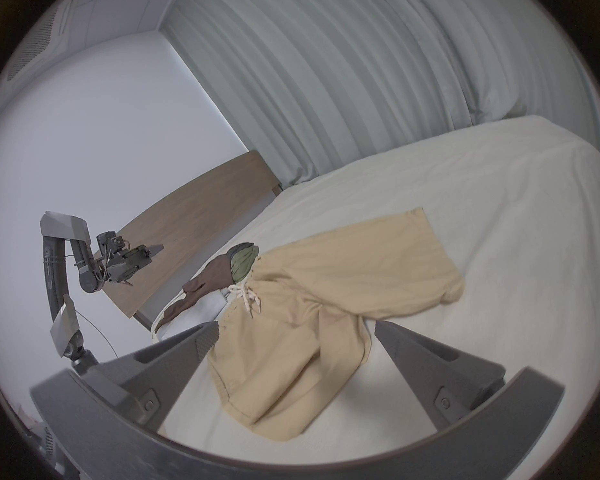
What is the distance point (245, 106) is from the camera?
108.3cm

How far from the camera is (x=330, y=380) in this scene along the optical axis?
14.4 centimetres

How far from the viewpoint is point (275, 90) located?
0.93 meters

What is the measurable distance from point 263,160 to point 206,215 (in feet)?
2.46

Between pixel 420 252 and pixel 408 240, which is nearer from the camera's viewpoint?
pixel 420 252

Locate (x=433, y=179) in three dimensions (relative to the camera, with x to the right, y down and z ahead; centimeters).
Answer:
(37.7, -17.0, 38.1)

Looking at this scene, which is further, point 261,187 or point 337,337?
point 261,187

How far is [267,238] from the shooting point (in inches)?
26.98

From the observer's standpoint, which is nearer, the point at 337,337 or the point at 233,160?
the point at 337,337

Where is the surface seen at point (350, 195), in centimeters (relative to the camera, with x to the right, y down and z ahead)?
(18.8, -16.3, 59.6)

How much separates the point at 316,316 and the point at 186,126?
1568 mm

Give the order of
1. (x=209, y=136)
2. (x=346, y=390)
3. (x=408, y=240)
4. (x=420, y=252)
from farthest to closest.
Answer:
(x=209, y=136)
(x=408, y=240)
(x=420, y=252)
(x=346, y=390)

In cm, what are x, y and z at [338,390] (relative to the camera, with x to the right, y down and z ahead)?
(4.5, 17.3, 14.9)

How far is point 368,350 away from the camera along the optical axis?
168 mm

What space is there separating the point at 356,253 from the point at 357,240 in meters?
0.04

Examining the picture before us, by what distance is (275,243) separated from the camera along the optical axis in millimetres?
600

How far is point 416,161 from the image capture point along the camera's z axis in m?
0.54

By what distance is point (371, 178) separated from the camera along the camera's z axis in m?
0.64

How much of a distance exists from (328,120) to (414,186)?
2.811 ft

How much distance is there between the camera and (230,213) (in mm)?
1146

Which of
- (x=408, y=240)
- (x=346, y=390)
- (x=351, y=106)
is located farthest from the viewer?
(x=351, y=106)

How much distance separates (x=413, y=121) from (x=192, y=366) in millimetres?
1248

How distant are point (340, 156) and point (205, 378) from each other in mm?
1307
